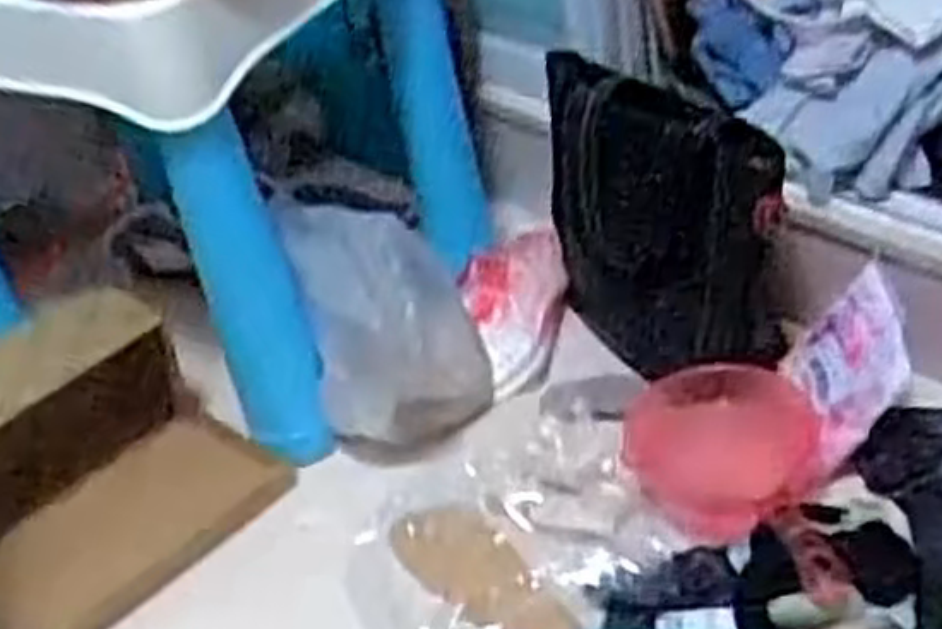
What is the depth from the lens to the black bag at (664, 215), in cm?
125.2
